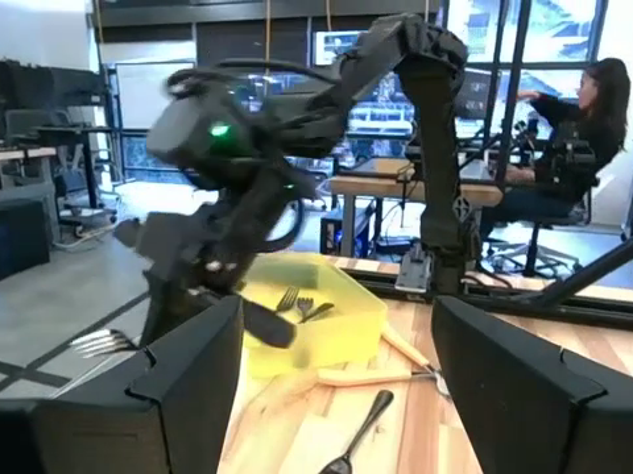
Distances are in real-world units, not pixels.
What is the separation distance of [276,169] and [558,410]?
306mm

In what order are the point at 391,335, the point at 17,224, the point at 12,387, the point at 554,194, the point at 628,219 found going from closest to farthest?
the point at 391,335 → the point at 12,387 → the point at 554,194 → the point at 17,224 → the point at 628,219

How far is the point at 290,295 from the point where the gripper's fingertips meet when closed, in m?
0.60

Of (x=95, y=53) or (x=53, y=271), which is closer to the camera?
(x=53, y=271)

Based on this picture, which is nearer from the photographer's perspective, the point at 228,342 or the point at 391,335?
the point at 228,342

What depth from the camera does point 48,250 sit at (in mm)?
3096

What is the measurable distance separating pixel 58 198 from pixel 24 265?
113.8cm

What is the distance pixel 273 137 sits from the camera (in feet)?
1.13

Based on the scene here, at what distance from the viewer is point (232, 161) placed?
324 mm

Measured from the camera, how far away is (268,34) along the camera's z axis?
14.524ft

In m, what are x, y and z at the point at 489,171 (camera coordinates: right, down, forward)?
(0.880, -0.333, 2.215)

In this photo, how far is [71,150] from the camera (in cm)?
393.7

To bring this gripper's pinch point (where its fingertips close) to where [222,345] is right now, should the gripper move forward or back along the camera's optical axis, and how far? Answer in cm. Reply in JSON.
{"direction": "back", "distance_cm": 2.5}

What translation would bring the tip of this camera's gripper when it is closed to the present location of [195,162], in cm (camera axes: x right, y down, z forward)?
(-9.3, -7.4, 19.5)

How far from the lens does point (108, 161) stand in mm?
5103

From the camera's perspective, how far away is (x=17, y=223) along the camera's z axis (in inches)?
111.66

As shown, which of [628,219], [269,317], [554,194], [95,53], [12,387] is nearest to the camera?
[269,317]

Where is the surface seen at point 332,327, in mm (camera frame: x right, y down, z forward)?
(19, 109, 515)

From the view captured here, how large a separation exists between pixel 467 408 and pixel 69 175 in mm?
4627

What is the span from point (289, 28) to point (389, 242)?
9.165 feet

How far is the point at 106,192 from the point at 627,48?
17.506 feet

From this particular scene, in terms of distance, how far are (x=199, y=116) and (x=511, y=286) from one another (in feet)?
2.07

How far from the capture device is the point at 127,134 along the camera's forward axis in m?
5.11

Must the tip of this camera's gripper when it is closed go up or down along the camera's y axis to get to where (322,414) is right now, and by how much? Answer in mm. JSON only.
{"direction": "down", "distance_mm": 163}

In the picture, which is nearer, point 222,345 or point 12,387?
point 222,345

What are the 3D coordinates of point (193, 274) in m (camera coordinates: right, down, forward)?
(-0.092, 0.028, 0.315)

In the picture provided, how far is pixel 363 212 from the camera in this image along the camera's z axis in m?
2.73
